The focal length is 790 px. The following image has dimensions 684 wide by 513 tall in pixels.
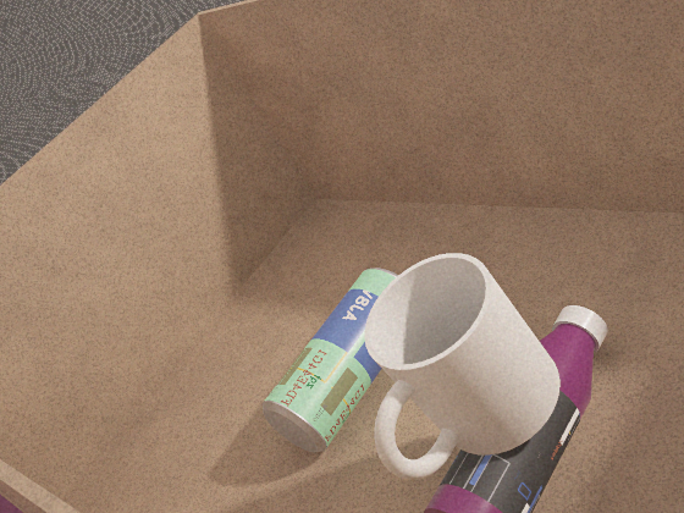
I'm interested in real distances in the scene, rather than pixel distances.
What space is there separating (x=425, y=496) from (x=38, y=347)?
33.6 cm

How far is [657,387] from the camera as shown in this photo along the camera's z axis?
0.453 metres

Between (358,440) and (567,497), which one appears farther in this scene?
(358,440)

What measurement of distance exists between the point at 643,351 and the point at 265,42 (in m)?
0.400

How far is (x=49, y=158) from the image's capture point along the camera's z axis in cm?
62.4

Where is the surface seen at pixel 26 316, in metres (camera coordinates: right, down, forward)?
(-0.246, 0.047, 0.621)

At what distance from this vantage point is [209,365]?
690mm

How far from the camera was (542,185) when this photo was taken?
0.609 meters

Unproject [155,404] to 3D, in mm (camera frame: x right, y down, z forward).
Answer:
(-160, 128, 685)

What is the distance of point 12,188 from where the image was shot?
60.6cm

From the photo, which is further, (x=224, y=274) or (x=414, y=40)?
(x=224, y=274)

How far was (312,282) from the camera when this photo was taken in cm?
70.8

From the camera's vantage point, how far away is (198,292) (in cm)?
72.9

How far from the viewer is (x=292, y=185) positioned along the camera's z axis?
797 mm

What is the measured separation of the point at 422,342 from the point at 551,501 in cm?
11.2

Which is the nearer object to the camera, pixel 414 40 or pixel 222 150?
pixel 414 40

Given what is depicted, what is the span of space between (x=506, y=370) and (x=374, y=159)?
0.364m
